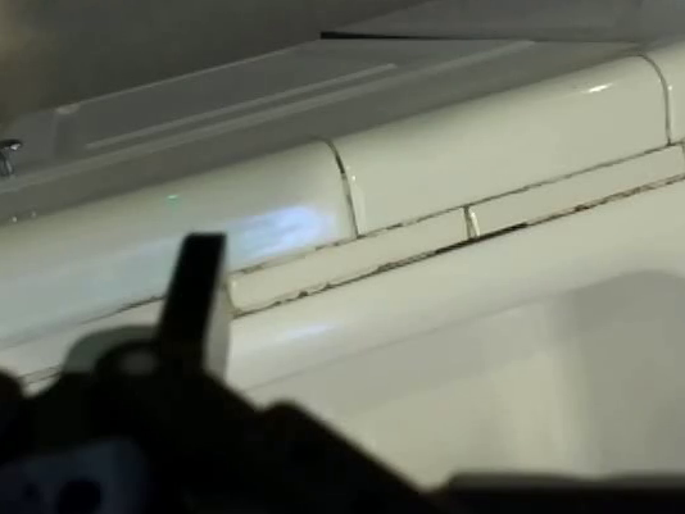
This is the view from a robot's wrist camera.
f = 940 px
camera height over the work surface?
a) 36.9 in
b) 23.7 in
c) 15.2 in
c) 15.2 in
